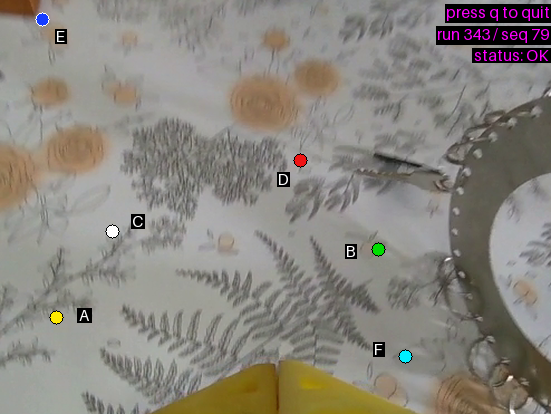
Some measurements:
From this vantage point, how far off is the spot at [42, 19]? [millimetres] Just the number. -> 256
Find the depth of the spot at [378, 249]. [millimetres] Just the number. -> 227
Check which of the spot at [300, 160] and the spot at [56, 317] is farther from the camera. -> spot at [300, 160]
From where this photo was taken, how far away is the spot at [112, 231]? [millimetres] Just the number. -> 204
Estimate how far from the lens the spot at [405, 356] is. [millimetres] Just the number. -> 203
